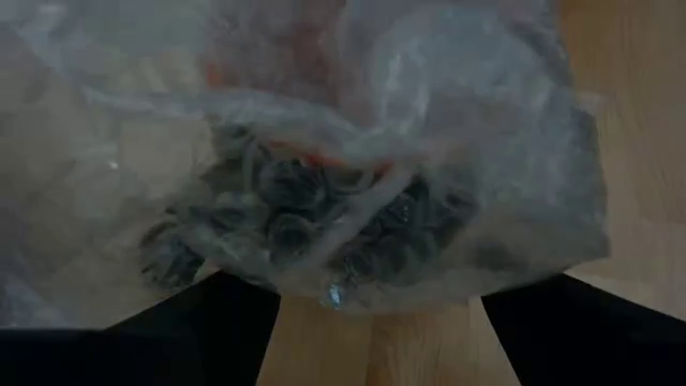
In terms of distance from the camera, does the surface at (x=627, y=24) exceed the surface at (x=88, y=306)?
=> yes
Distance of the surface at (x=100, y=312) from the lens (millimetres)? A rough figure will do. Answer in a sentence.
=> The distance from the camera to the surface at (x=100, y=312) is 164 mm.
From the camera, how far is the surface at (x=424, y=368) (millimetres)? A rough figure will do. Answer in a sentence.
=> Seen from the camera, the surface at (x=424, y=368) lies at a depth of 149 mm.
